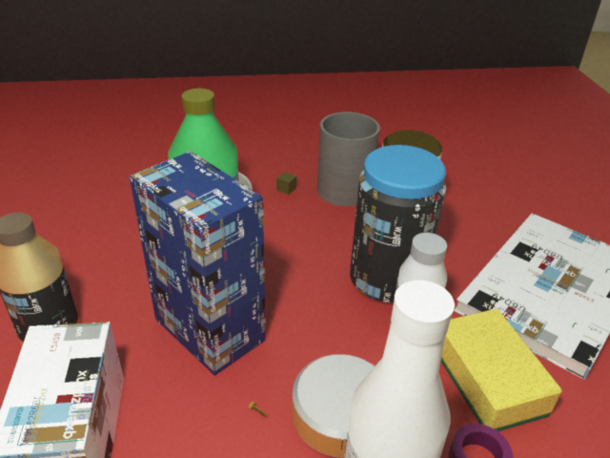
Does the jar at (393, 215) lie beyond 900 mm of the camera?
A. Yes
B. No
B. No
Between the surface at (201, 42) and the bottle at (405, 382), which is at greater depth?
A. the surface at (201, 42)
B. the bottle at (405, 382)
A. the surface at (201, 42)
Which is nearer to us in this shot, the box at (203, 257) or the surface at (420, 346)?
A. the box at (203, 257)
B. the surface at (420, 346)
B. the surface at (420, 346)
Which is nearer to us in this shot, the surface at (534, 146) or the surface at (385, 260)?
A. the surface at (534, 146)
B. the surface at (385, 260)
B. the surface at (385, 260)
Guess how far the surface at (455, 102) is from the lens.
A. 1014 mm
B. 1664 mm
C. 2732 mm
D. 4484 mm
A. 1014 mm
From the camera's viewpoint, is the surface at (63, 57) closer in than the surface at (434, 218)?
A. Yes
B. No
B. No
If you measured straight from the bottle at (405, 382) to the jar at (393, 215) with a ruler, what would you get?
A. 251 mm
B. 149 mm
A. 251 mm
